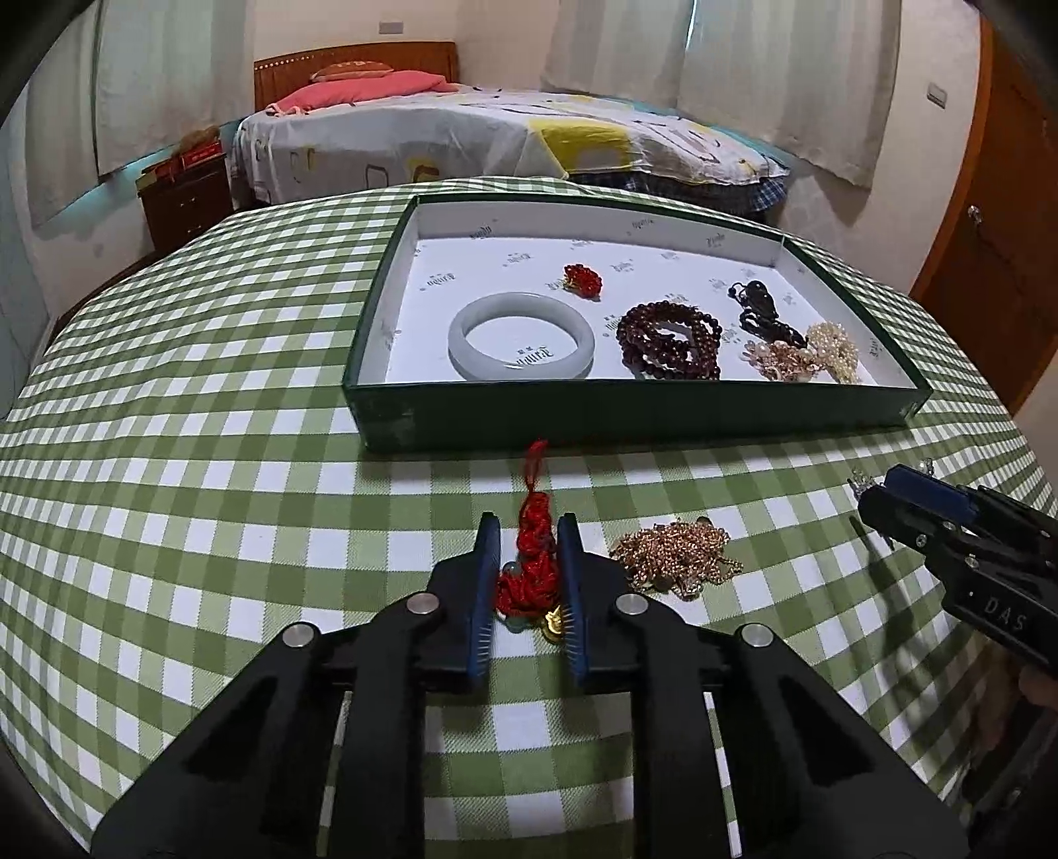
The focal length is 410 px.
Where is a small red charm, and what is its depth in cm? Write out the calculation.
Pixel: (582, 279)
Opposite edges: (565, 272), (601, 290)
Size in the image = √((601 - 565)² + (290 - 272)²) = 40 px
Actual size ≈ 2.4 cm
Depth = focal length × actual size / size in the image = 410 × 2.4 / 40 = 24.6 cm
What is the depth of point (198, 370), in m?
0.170
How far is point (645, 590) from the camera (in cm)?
12.1
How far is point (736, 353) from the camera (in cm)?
21.2
